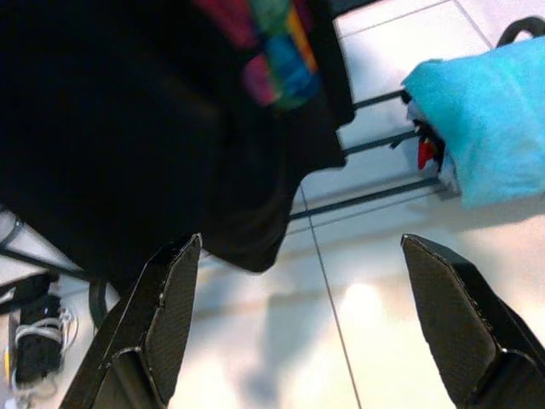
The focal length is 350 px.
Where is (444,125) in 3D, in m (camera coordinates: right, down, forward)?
(0.290, -0.122, 0.570)

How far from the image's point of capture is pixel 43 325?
797 mm

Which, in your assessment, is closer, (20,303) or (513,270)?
(513,270)

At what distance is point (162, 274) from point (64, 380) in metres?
0.858

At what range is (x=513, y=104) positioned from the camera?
1.787 ft

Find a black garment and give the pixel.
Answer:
[154,128]

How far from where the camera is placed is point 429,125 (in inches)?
24.46

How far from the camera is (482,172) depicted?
55.4 centimetres

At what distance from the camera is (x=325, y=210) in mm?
757

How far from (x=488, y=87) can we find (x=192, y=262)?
621 millimetres

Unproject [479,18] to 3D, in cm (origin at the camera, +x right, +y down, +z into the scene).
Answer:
(54.7, -47.0, 89.0)

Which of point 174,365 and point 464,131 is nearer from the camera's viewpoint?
point 174,365

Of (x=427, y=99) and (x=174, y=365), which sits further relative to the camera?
(x=427, y=99)

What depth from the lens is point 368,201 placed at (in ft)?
2.448

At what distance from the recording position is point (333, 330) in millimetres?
657

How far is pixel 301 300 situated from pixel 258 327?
0.332 feet

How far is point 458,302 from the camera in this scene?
81 mm

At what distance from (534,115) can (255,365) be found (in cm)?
64.7
